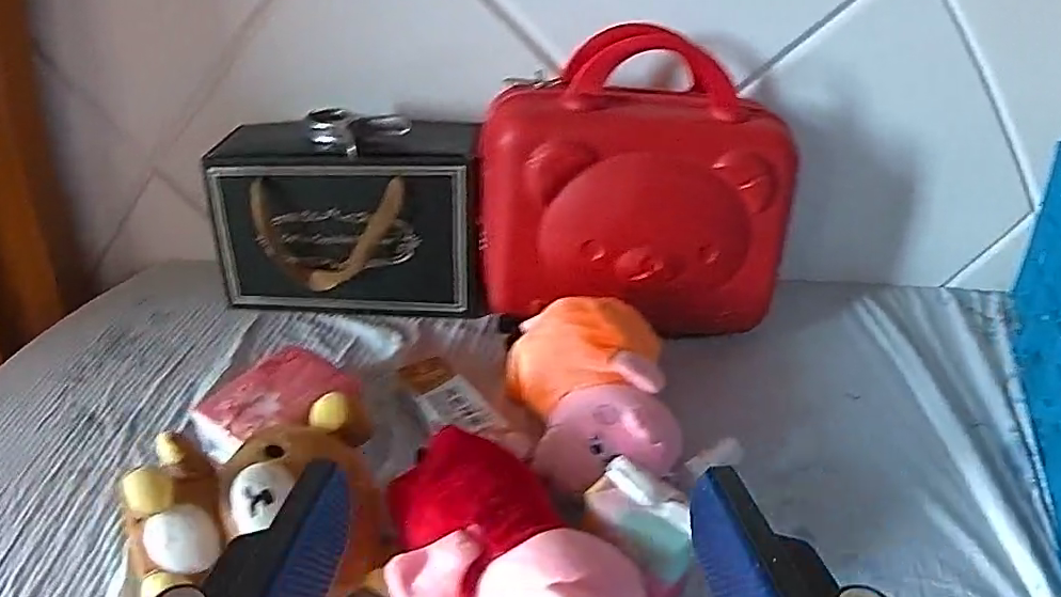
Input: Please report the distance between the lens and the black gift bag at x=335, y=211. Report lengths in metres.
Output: approximately 0.620 m
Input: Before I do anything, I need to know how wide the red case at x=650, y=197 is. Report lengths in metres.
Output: approximately 0.286 m
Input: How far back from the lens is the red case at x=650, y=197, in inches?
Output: approximately 21.8 in
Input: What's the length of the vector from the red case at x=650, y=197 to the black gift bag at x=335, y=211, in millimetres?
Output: approximately 300 mm
